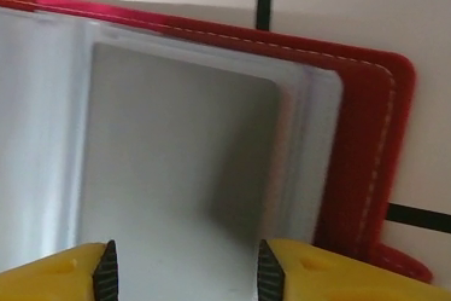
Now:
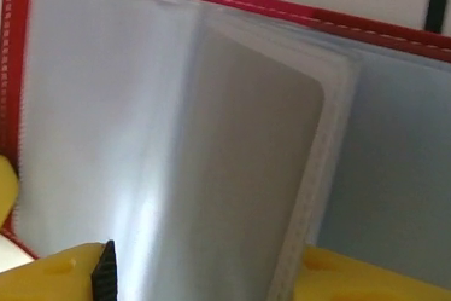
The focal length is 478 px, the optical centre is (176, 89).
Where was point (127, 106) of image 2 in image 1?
[21, 121]
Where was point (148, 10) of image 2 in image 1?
[32, 31]
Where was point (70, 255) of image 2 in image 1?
on the gripper
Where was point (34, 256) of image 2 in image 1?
out of view
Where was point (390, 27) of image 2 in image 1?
[226, 32]
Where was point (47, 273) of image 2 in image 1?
on the gripper
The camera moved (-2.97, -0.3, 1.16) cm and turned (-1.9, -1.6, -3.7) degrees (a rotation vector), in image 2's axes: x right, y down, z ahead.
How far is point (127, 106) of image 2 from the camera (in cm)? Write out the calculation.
In image 1: (21, 121)
Lens distortion: small
Without the rotation = (21, 121) rotated by (1.9, 1.6, 3.7) degrees = (35, 95)
Parallax in x = 35 - 127 = -92 px
Pixels from centre = 35 - 176 = -141 px
Depth = (focal length * move right - pixels from centre * move ahead) / parallax = (478 * (-2.97) - (-141) * 1.16) / (-92) = (-1419.66 - (-163.56)) / (-92) = -1256.1 / (-92) = 13.7 cm
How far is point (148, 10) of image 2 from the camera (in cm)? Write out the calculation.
In image 1: (32, 31)
Lens distortion: small
Without the rotation = (32, 31) rotated by (1.9, 1.6, 3.7) degrees = (50, 7)
Parallax in x = 50 - 148 = -98 px
Pixels from centre = 50 - 176 = -126 px
Depth = (focal length * move right - pixels from centre * move ahead) / parallax = (478 * (-2.97) - (-126) * 1.16) / (-98) = (-1419.66 - (-146.16)) / (-98) = -1273.5 / (-98) = 13.0 cm
